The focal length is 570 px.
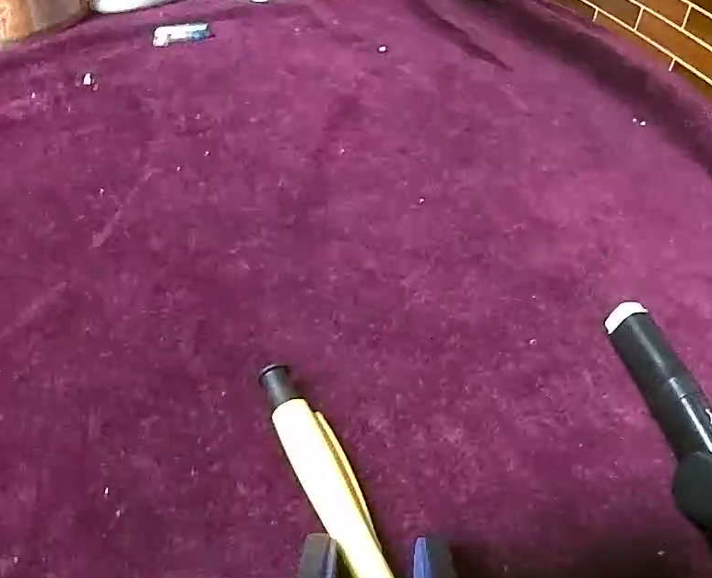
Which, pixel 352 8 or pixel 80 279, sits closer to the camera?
pixel 80 279

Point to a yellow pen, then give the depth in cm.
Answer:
(339, 516), 12.4 cm

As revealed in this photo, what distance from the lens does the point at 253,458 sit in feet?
0.461

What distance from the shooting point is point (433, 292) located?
0.604 feet

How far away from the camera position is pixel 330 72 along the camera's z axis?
29.0cm

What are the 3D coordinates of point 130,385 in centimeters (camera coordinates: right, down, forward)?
(-6.6, 2.6, 15.3)

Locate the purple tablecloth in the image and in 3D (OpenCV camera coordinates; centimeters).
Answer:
(275, 203), at (-3.0, -3.3, 21.1)

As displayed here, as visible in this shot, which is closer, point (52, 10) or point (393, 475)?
point (393, 475)

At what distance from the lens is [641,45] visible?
841mm

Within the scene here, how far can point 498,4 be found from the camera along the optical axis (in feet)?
1.135

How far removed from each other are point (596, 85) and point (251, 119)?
203mm

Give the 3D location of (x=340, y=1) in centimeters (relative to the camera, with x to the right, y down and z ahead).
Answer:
(-1.1, -20.7, 36.6)

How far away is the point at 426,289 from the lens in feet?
0.606

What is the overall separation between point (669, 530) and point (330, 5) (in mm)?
367

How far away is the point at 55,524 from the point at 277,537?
0.060 m

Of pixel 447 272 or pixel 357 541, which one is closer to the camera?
pixel 357 541

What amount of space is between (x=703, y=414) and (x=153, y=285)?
0.176 metres

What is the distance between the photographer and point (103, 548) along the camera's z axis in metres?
0.120

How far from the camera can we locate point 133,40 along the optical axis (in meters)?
0.324
